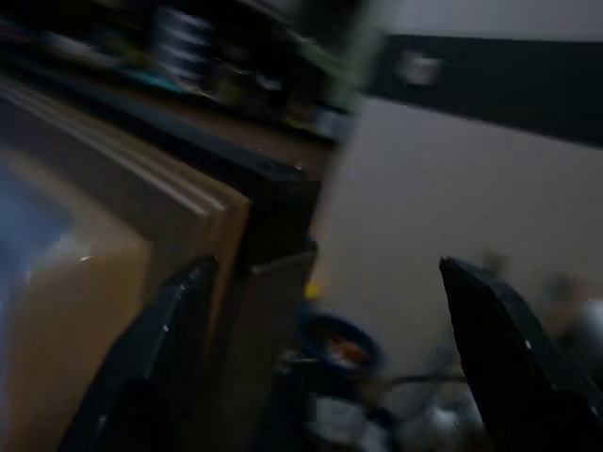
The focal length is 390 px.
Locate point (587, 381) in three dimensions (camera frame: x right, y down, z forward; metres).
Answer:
(0.048, 0.027, 0.064)

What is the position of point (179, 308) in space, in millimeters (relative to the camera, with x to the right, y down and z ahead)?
(-26, 18, 80)

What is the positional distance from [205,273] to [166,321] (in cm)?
2.4

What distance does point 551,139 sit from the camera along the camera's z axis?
820 millimetres

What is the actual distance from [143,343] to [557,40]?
1022 millimetres

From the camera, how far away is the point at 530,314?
0.078 metres

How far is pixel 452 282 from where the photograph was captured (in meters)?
0.100

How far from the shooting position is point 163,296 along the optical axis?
87mm

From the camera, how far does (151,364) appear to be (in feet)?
0.221

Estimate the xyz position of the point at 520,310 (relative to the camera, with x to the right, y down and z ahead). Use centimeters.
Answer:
(4.4, 1.8, 7.8)

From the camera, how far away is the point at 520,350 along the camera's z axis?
0.073m

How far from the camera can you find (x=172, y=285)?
0.089 metres

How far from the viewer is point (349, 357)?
104.3 centimetres

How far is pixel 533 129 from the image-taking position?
83.3 cm
